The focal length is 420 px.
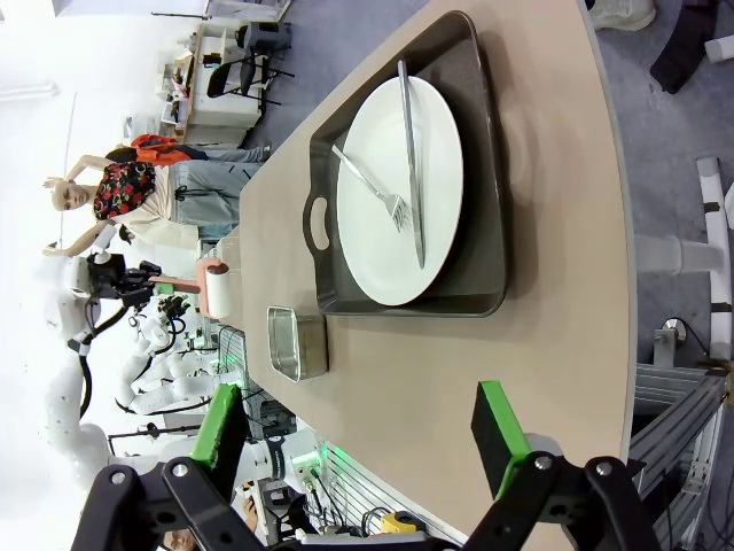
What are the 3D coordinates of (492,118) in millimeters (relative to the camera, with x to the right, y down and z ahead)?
(103, -137, 319)

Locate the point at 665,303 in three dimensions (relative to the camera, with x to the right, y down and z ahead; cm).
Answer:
(81.2, 5.5, 93.4)

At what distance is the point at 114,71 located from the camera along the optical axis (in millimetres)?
3626

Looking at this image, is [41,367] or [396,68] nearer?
[396,68]

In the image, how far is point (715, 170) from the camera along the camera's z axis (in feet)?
2.513

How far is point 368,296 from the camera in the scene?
560 millimetres

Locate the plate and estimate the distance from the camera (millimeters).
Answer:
[401, 189], 457 millimeters

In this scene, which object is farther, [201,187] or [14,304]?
[14,304]

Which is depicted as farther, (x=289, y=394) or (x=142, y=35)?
(x=142, y=35)

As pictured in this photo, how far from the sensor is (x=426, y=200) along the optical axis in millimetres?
415

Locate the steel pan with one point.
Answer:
(296, 342)

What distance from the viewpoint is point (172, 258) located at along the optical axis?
404.7 cm

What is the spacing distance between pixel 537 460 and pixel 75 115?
5064mm

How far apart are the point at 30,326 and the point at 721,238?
502.8cm

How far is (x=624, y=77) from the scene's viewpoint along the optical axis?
958 mm

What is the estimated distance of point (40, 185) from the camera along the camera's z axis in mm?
3333

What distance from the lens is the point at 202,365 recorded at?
273.7 centimetres

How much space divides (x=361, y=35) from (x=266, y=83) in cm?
197.1

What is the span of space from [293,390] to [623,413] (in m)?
0.734
